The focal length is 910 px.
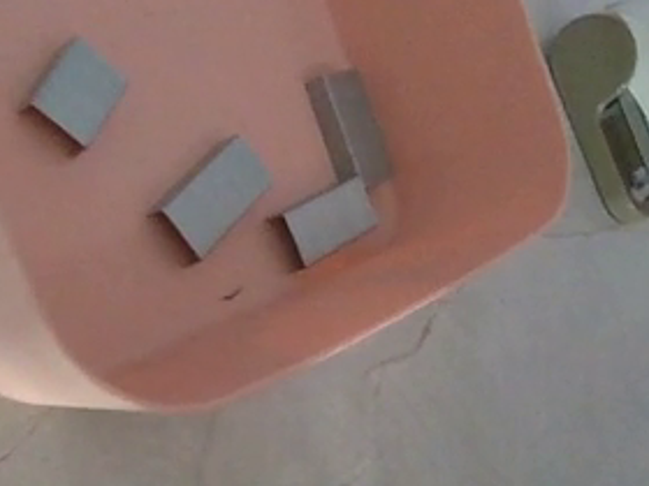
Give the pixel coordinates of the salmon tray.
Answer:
(31, 378)

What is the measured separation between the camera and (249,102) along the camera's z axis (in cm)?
19.6

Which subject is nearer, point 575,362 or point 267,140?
point 267,140

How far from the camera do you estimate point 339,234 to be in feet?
0.652

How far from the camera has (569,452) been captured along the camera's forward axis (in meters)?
0.248

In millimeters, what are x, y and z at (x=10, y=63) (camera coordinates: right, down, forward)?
(-55, -31, 159)

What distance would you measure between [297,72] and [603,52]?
11.4cm

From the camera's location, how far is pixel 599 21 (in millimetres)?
277

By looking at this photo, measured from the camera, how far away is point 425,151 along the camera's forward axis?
0.703ft

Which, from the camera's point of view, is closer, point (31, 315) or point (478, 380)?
point (31, 315)

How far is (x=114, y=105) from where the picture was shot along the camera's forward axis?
0.165 metres

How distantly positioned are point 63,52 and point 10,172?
2.5 cm

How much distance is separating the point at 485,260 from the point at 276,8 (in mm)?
80

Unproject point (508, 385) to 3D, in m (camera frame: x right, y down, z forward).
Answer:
(0.047, 0.037, 0.237)

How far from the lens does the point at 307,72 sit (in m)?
0.211

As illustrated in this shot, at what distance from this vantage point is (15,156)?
15.4cm

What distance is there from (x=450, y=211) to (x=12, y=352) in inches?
4.52

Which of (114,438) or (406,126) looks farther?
(406,126)
